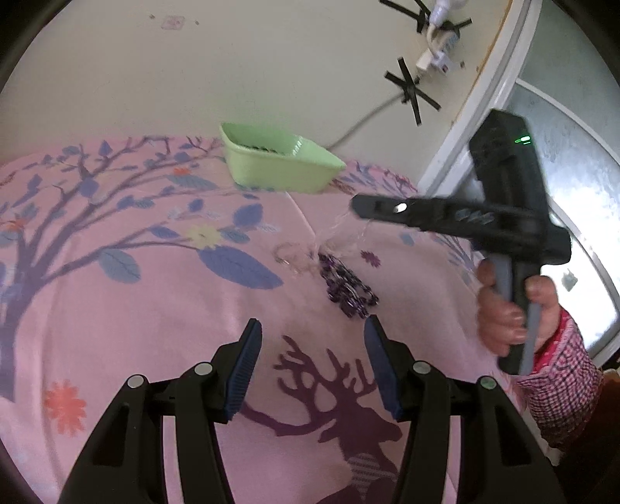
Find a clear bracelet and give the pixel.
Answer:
[295, 258]

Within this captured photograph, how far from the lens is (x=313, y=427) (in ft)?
0.38

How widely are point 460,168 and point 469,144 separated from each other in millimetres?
534

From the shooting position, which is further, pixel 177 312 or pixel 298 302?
pixel 298 302

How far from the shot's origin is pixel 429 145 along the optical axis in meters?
0.58

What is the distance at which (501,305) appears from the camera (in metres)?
0.14

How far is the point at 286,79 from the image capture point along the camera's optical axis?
32.1 cm

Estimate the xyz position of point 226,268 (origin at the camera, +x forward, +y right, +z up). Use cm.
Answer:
(17.7, -6.5, -0.3)

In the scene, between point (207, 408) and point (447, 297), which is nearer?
point (207, 408)

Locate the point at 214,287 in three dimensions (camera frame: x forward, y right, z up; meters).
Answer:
(0.160, -0.069, -0.016)

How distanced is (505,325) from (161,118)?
1.668 ft

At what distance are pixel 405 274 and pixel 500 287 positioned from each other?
0.13m

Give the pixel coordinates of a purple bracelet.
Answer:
(347,287)

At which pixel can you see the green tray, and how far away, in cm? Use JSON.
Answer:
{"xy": [279, 167], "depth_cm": 27.0}

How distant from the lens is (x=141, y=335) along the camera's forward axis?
0.367 ft

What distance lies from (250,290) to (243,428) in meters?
0.10

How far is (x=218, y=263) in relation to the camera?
177 millimetres

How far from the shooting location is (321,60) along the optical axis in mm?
311

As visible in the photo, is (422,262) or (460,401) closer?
(460,401)

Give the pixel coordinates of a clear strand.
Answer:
(341,237)

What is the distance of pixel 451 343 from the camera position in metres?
0.21
